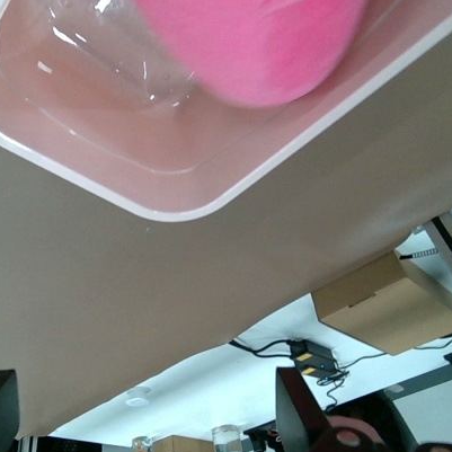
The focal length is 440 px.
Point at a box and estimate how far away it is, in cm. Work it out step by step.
Location: (388, 304)
Edges: (342, 332), (438, 284)
Size in the image = √((438 − 342)² + (332 − 284)²) = 107 px
Real size ≈ 18.7 cm
Distance from the camera = focal length × real size / size in the image = 440 × 18.7 / 107 = 76.9 cm
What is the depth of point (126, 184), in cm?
37.6
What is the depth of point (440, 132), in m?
0.531
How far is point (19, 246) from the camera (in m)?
0.614
